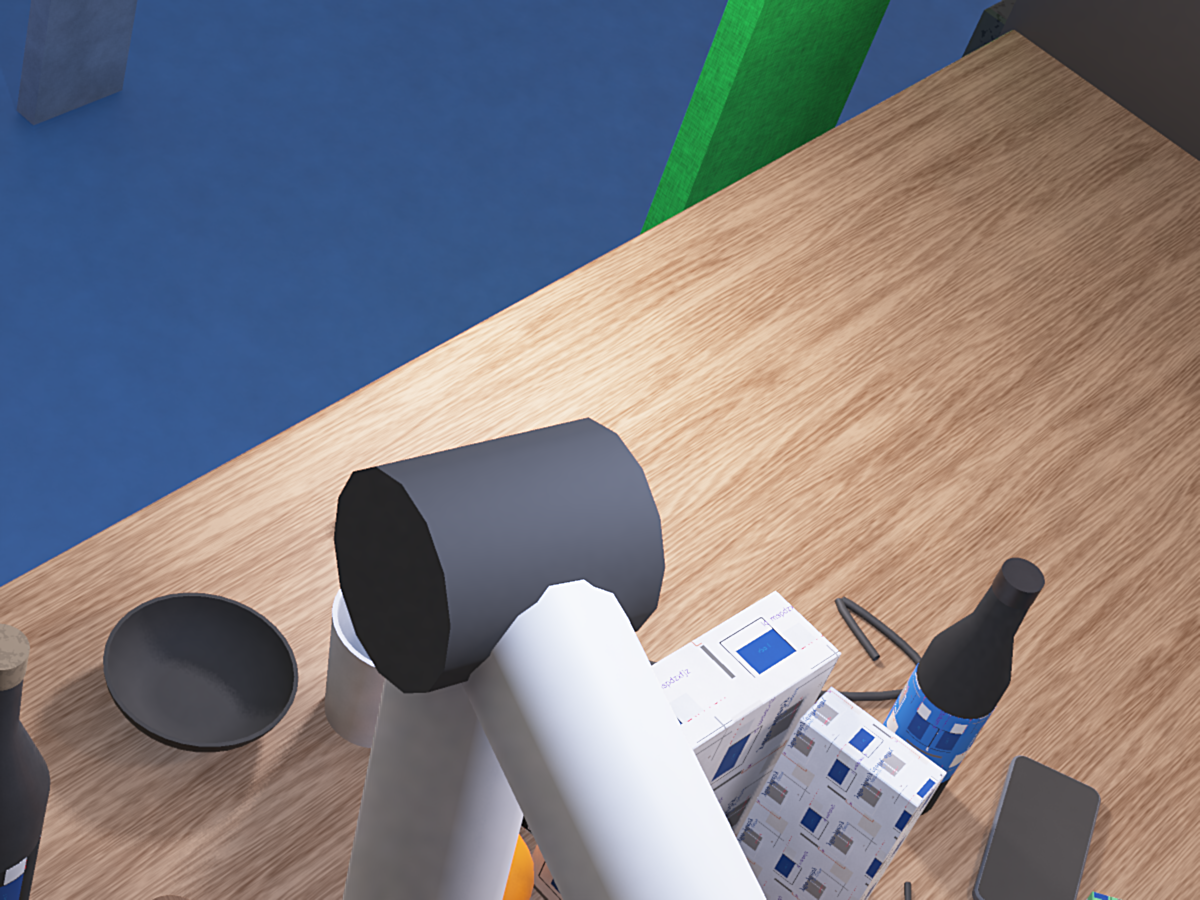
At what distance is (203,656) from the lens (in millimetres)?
1616

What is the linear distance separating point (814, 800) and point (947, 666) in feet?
0.487

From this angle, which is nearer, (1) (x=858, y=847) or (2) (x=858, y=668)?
(1) (x=858, y=847)

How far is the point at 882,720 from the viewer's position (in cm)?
175.2

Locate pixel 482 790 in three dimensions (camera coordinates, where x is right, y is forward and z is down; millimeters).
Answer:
(-56, 1141, 163)

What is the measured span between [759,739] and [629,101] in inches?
92.97

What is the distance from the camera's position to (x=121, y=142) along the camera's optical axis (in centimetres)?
335.7

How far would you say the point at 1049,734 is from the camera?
1.789m

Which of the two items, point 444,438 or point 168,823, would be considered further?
point 444,438

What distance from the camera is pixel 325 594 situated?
1.689 m

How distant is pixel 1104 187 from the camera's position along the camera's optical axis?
91.29 inches

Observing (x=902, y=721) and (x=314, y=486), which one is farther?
(x=314, y=486)

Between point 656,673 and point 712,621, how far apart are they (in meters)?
0.320

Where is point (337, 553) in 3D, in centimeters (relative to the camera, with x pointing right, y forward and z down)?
(-12.2, 111.0, 4.8)

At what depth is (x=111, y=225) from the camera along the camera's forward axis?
10.607 ft

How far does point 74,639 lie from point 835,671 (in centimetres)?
55.6

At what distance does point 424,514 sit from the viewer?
103.2 centimetres
